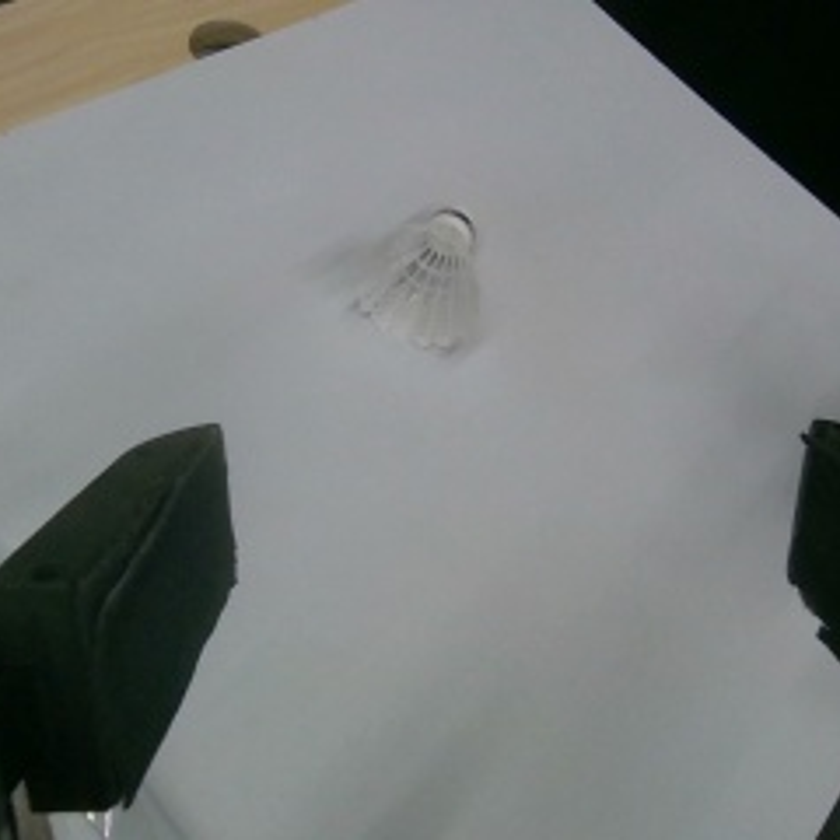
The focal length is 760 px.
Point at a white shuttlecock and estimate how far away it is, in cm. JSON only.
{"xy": [418, 302], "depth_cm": 39.5}
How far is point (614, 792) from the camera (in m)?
0.314
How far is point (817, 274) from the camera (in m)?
0.481
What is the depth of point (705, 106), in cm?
52.8
